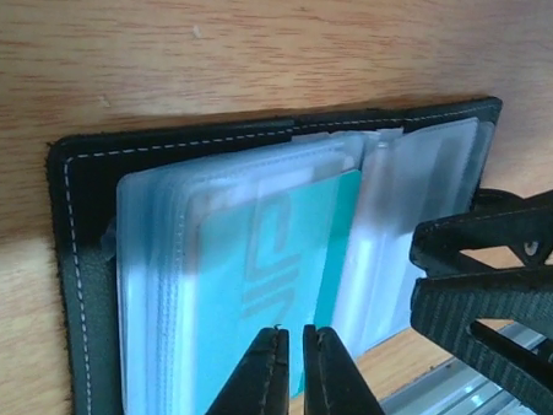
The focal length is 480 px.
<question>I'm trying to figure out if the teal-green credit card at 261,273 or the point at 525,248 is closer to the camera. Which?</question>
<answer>The teal-green credit card at 261,273 is closest.</answer>
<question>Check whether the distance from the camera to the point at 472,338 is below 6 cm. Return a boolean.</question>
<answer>False</answer>
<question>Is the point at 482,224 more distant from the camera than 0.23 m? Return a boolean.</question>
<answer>False</answer>
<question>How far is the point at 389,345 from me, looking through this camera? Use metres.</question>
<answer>Looks like 0.221 m.</answer>
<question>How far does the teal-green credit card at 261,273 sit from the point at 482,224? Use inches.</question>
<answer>It's about 2.8 in.</answer>
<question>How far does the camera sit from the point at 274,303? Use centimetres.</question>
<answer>The camera is 13.5 cm from the point at 274,303.</answer>
